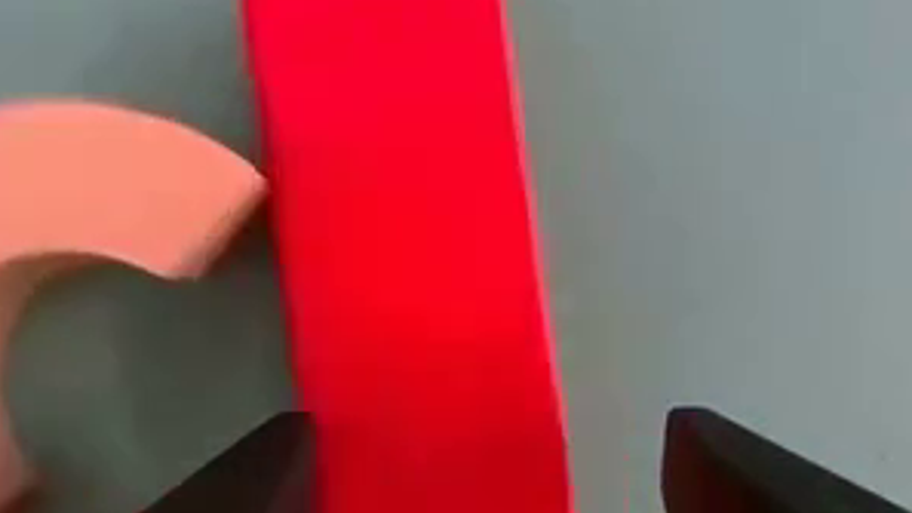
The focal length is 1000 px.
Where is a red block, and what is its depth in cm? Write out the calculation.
Pixel: (403, 213)
Opposite edges: (296, 367), (546, 331)
Apparent size = sqrt((546 - 296)**2 + (367 - 331)**2) = 253 px
Physical size ~ 2.6 cm
Depth = focal length * physical size / apparent size = 1000 * 2.6 / 253 = 10.3 cm
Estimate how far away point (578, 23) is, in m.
0.122
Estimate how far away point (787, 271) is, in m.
0.125
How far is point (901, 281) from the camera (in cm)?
12.6
